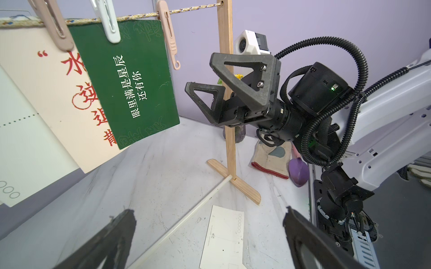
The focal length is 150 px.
(1) Estimate how far the white rod @ (185, 218) sits to the left or right of the gripper tips. Roughly is fine.
Solution: That's 3 inches left.
(2) Do the fingers need to come up or go down in the wrist cam's view to aim at the white rod @ (185, 218)?
Solution: Down from the camera's view.
